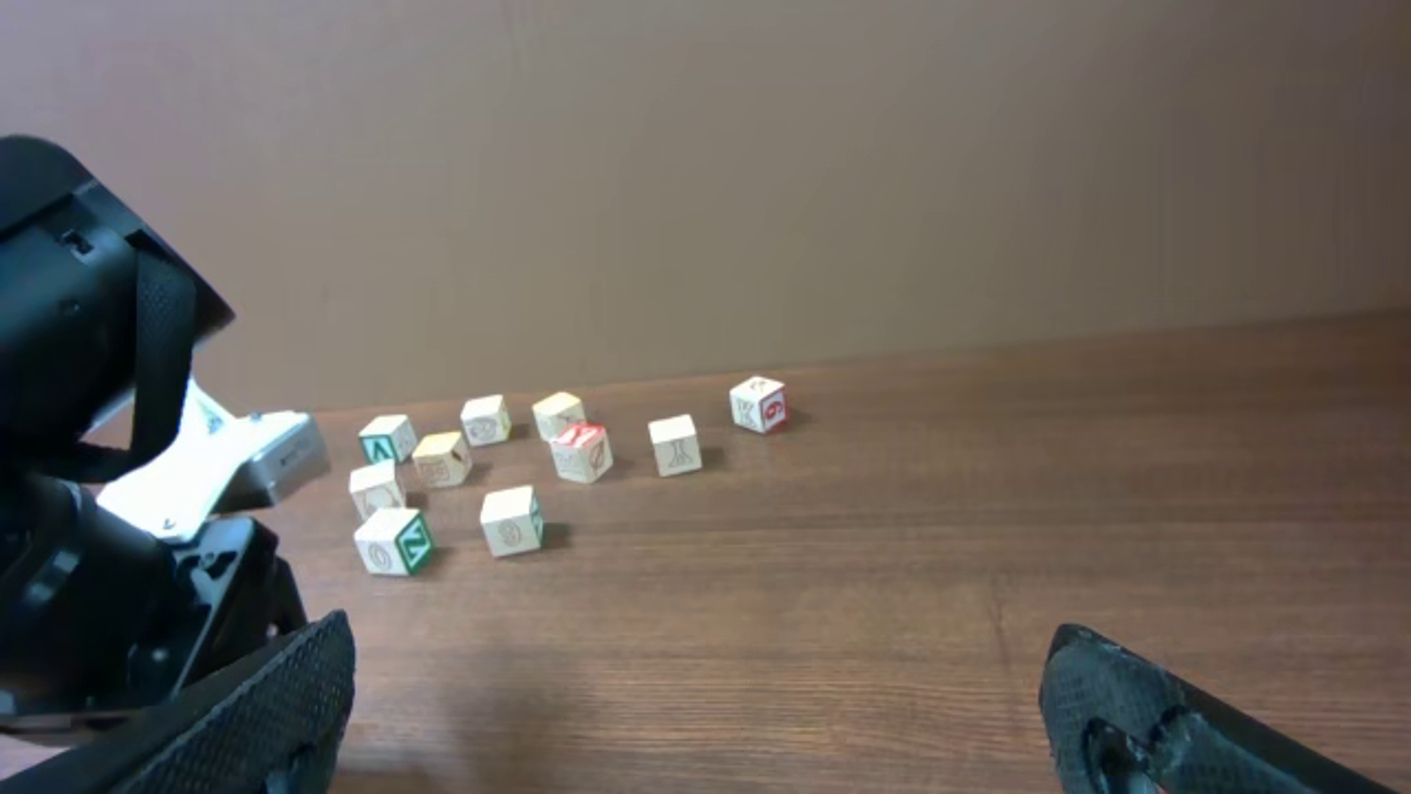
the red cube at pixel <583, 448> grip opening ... 41 mm
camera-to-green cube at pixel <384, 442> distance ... 570 mm
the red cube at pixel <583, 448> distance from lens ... 492 mm
